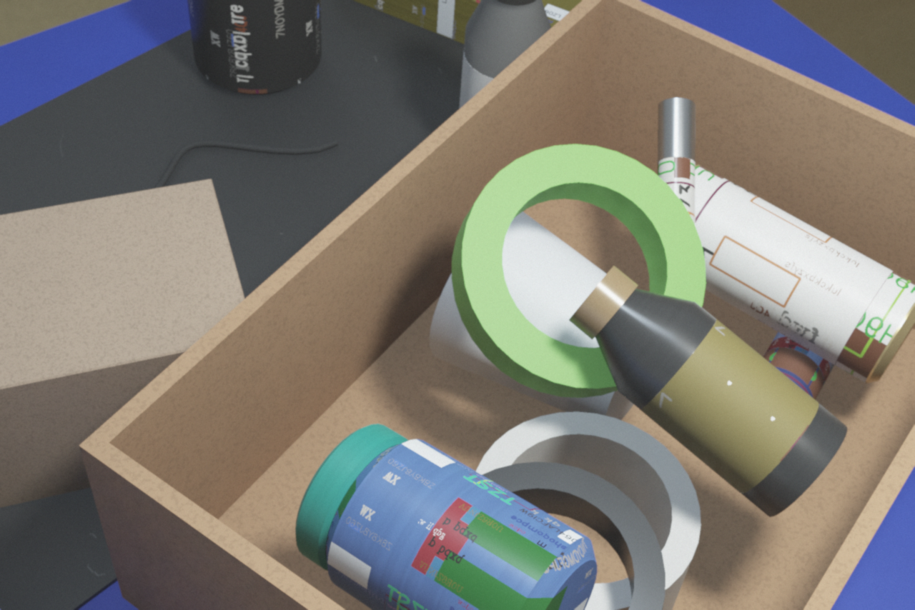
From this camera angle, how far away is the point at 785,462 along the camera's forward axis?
52.1 cm

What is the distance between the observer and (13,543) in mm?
601

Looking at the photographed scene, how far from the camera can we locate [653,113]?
0.731 metres

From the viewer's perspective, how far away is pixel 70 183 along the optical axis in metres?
0.752

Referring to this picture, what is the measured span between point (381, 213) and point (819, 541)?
259mm

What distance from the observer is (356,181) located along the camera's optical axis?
0.767m

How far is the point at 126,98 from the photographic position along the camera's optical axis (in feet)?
2.632

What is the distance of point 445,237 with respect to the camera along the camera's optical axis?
676 millimetres

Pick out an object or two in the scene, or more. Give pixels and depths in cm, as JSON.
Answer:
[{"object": "bottle", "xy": [711, 391], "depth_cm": 52.3}]

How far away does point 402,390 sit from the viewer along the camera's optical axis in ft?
2.186

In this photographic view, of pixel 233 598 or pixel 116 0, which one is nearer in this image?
pixel 233 598

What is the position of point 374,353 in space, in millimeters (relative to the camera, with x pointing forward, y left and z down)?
(671, 43, 25)

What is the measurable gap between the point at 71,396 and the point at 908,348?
1.419 feet

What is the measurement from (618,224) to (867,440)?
0.185 m

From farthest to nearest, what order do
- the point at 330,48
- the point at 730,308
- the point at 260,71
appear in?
the point at 330,48, the point at 260,71, the point at 730,308

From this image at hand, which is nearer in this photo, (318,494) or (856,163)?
(318,494)

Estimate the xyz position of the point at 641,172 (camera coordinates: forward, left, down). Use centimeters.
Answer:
(59.6, -8.4, -6.0)

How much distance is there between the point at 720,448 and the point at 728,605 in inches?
4.22
